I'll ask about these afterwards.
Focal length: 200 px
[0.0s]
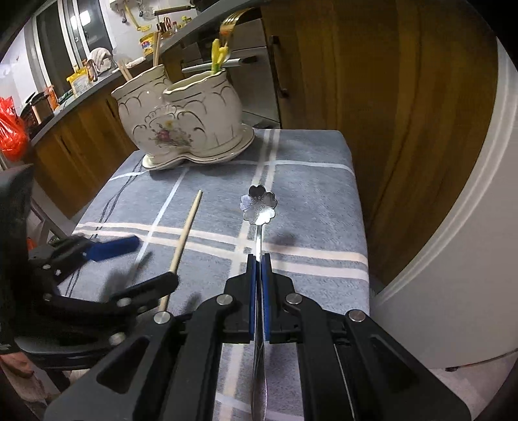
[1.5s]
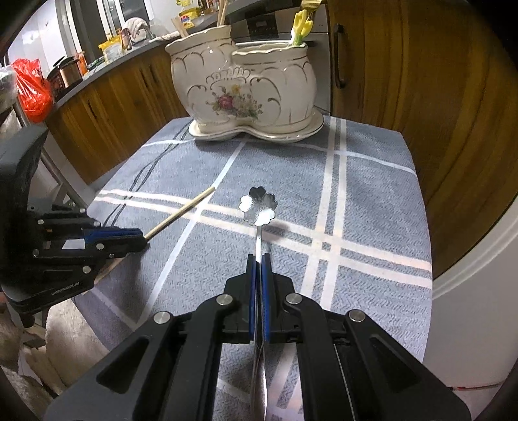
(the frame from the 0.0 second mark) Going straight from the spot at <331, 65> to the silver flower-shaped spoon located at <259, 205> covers 11.7 inches.
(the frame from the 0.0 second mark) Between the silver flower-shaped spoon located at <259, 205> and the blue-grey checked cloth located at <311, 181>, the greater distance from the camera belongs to the blue-grey checked cloth.
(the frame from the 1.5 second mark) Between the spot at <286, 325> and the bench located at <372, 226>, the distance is 4.6 inches.
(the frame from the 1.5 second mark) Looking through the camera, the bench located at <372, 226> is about 5.7 inches away.
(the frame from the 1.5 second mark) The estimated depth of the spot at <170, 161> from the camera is 10.0 inches.
